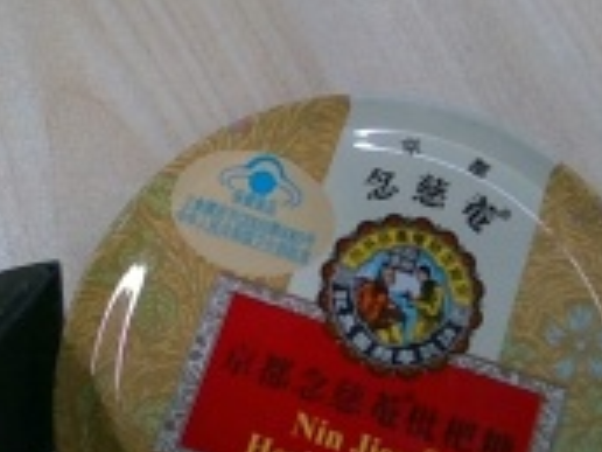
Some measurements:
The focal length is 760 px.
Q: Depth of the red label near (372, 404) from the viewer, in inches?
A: 3.2 inches.
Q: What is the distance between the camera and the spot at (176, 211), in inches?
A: Looks like 3.4 inches.
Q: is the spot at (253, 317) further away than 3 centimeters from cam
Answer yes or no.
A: yes
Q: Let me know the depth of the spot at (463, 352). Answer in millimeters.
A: The depth is 83 millimeters.
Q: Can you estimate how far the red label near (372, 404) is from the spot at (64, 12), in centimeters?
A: roughly 7.9 centimeters
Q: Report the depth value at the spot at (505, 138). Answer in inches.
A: Roughly 3.5 inches.
